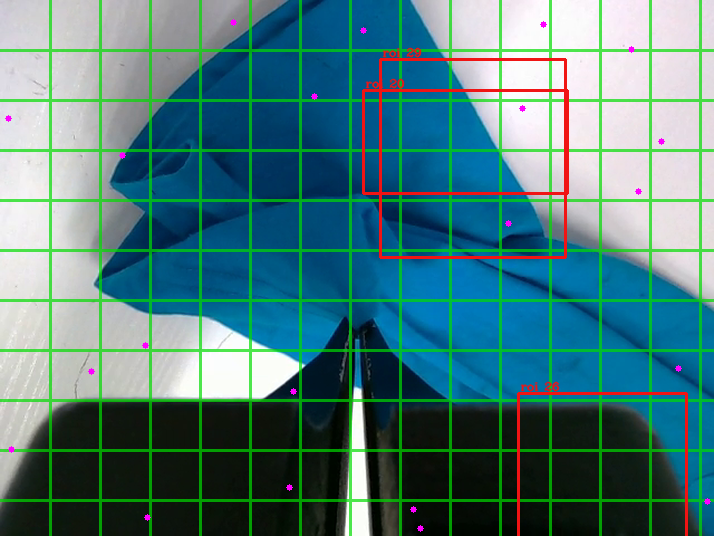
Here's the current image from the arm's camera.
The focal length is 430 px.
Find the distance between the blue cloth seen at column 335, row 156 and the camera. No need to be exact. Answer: Approx. 0.18 meters.
